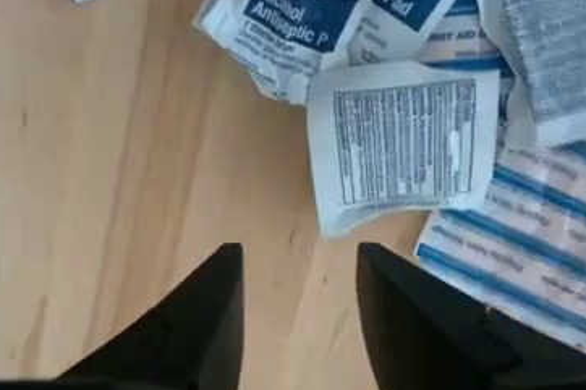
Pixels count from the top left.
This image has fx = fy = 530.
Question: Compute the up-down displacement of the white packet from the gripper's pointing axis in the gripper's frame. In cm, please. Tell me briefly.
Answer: Should be 1.6 centimeters up.

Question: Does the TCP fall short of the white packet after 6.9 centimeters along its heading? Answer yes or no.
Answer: no

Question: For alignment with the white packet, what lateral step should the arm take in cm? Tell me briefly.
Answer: Close to 3.0 centimeters to the right.

